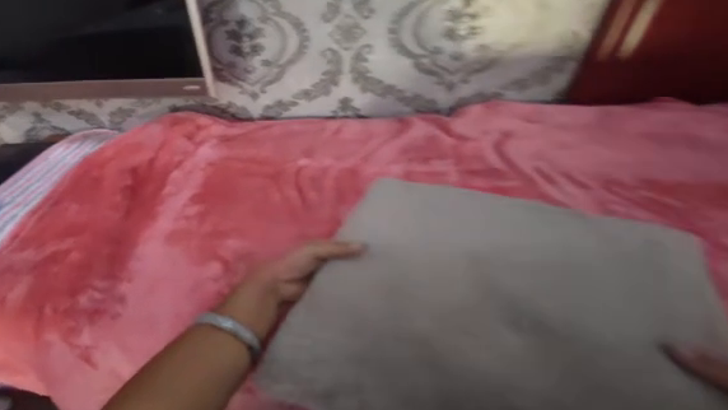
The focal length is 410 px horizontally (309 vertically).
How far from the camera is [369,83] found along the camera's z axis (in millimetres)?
767

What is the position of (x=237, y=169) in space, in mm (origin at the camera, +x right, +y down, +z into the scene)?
(-197, -71, 633)

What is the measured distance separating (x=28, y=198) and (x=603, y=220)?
30.61 inches

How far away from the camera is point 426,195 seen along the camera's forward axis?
0.56m

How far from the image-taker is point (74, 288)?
411 millimetres

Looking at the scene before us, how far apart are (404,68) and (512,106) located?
0.688 feet

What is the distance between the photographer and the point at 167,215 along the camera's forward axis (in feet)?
1.75

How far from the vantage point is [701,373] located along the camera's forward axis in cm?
41.8

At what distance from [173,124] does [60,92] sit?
0.25m

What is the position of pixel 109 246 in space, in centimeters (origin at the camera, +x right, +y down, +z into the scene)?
(-32.1, 7.9, 47.6)

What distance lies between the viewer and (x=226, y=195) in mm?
576

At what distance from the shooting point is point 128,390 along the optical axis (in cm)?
29.8

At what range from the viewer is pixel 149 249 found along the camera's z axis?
0.48 meters

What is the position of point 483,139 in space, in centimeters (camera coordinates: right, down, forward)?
(17.5, -14.3, 74.4)

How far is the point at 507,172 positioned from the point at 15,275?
2.247 feet

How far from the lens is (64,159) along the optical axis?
0.68 metres

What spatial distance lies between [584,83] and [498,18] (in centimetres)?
21.7
